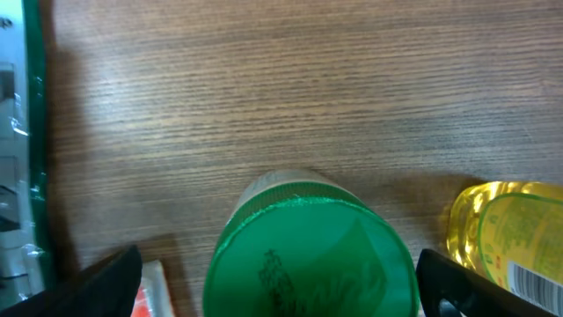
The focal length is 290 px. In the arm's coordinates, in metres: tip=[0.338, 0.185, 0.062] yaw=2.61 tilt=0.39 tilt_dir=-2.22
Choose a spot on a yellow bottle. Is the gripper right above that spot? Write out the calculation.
Yellow bottle: pixel (504, 237)
Going straight down, the gripper lands at: (277, 262)
Gap right in the picture ≈ 0.108 m
Gap up in the picture ≈ -0.002 m
Picture right, in the arm's axes = (cos(yaw), sin(yaw)) = (cos(2.61), sin(2.61)) = (-0.862, 0.507)
Picture up, in the arm's axes = (-sin(yaw), cos(yaw)) = (-0.507, -0.862)
Move = gap right × picture right + gap up × picture up = 0.108 × (-0.862, 0.507) + (-0.002) × (-0.507, -0.862) = (-0.092, 0.056) m
Target = tip + move = (0.338, 0.185) + (-0.092, 0.056) = (0.246, 0.241) m
Length of the move = √((-0.092)² + 0.056²) = 0.108 m
Lined up (within 0.02 m)? 0.108 ≥ 0.02, so no
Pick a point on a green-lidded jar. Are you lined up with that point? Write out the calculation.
Green-lidded jar: pixel (303, 233)
Going straight down, the gripper lands at: (277, 262)
Gap right in the picture ≈ 0.006 m
Gap up in the picture ≈ 0.015 m
Picture right, in the arm's axes = (cos(yaw), sin(yaw)) = (cos(2.61), sin(2.61)) = (-0.862, 0.507)
Picture up, in the arm's axes = (-sin(yaw), cos(yaw)) = (-0.507, -0.862)
Move = gap right × picture right + gap up × picture up = 0.006 × (-0.862, 0.507) + 0.015 × (-0.507, -0.862) = (-0.013, -0.010) m
Target = tip + move = (0.338, 0.185) + (-0.013, -0.010) = (0.325, 0.175) m
Length of the move = √((-0.013)² + (-0.010)²) = 0.016 m
Lined up (within 0.02 m)? 0.016 < 0.02, so yes
